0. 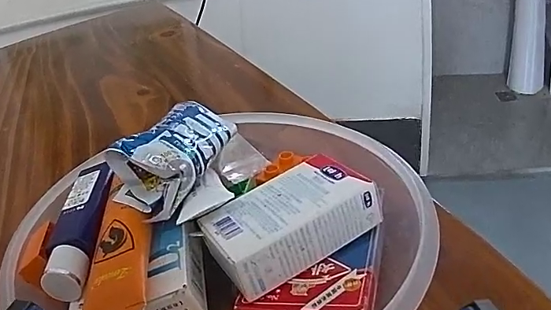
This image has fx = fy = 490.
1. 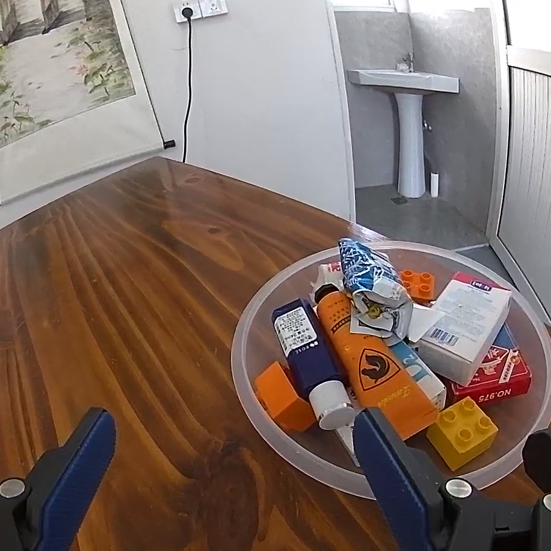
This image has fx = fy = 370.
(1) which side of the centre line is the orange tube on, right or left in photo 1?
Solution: Right
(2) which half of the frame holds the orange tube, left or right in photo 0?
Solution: Left
